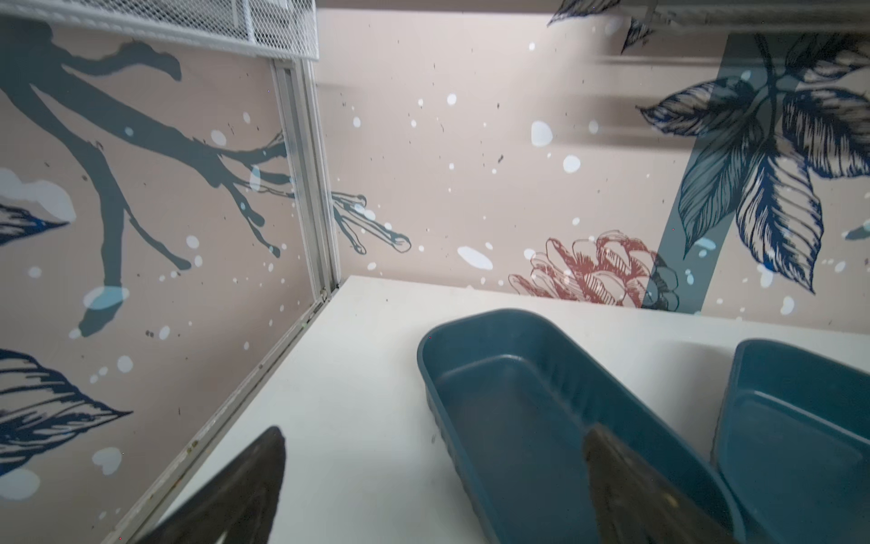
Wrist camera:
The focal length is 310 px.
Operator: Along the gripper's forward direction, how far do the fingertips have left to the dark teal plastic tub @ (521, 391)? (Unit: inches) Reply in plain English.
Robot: The dark teal plastic tub @ (521, 391): 7.3 inches.
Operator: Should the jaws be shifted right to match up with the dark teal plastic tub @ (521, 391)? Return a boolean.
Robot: True
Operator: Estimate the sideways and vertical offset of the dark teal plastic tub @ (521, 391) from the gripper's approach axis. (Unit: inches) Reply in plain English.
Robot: You'd move 4.0 inches right and 7.3 inches down.
